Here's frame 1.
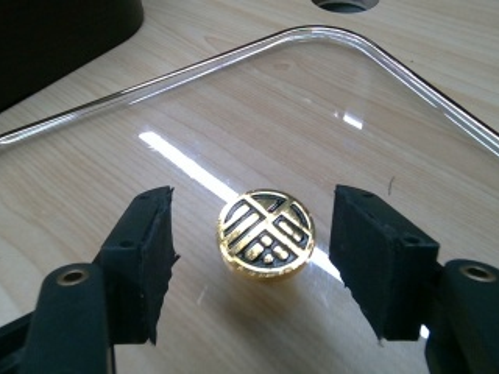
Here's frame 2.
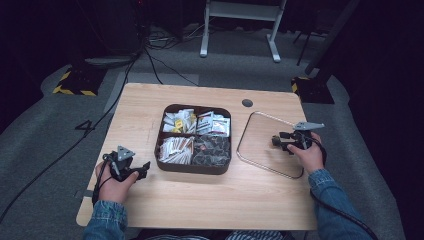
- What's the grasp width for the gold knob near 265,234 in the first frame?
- 31 millimetres.
